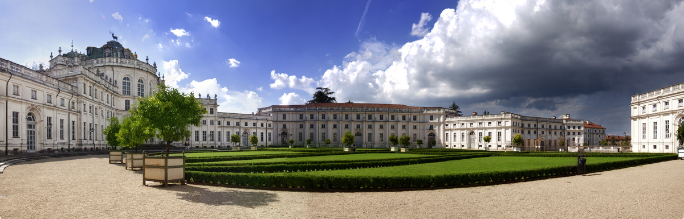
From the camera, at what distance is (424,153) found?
129 ft

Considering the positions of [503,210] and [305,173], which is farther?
[305,173]

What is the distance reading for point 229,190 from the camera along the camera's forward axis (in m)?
13.0

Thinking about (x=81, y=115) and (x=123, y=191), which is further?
(x=81, y=115)

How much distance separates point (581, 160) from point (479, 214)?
43.6 ft

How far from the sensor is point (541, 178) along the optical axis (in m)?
17.0

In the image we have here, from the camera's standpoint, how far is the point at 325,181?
13094 mm

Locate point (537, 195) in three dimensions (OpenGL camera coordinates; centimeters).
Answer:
(672, -295, -1198)

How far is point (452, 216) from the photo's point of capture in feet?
29.1

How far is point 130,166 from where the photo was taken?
20.8 m

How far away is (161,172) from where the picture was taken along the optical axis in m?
13.6

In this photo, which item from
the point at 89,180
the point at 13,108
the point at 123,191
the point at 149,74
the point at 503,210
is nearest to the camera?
the point at 503,210

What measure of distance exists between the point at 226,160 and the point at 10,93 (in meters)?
21.3

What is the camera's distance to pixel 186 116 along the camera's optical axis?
1866 cm

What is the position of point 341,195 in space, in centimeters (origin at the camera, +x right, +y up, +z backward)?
(-3, -299, -1214)

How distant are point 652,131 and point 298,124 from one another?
60.4 m

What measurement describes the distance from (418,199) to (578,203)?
4722 mm

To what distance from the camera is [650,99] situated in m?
46.0

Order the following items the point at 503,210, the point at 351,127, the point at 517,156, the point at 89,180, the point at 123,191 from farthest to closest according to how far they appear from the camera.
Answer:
1. the point at 351,127
2. the point at 517,156
3. the point at 89,180
4. the point at 123,191
5. the point at 503,210

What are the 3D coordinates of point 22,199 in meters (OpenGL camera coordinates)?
(-9.30, -2.64, -10.16)

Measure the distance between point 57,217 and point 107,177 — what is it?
8.57 meters

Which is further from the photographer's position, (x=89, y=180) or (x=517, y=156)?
(x=517, y=156)

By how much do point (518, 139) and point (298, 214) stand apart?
60.7 meters
